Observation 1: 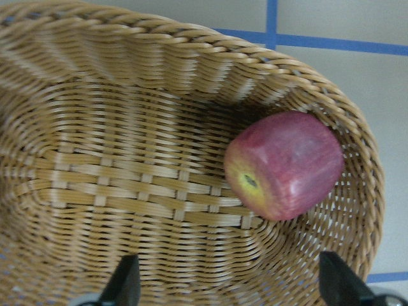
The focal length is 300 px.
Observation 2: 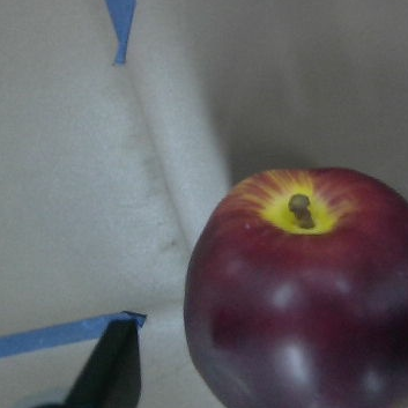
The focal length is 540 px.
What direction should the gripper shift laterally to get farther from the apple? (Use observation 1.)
left

